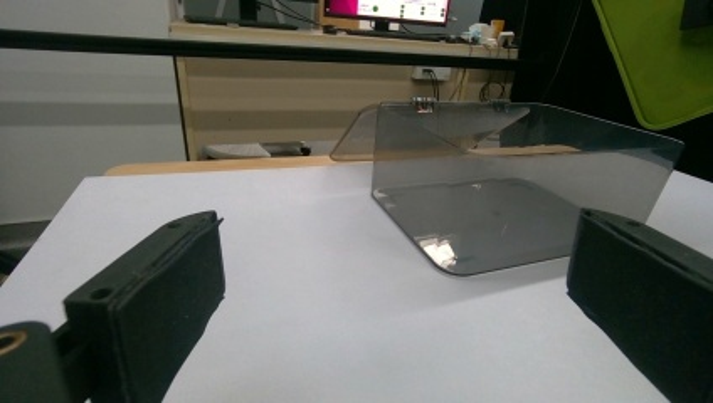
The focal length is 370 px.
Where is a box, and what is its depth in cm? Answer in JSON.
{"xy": [503, 193], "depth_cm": 25.3}
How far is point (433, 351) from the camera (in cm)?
21.2
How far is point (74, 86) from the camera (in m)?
1.142
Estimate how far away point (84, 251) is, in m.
0.273
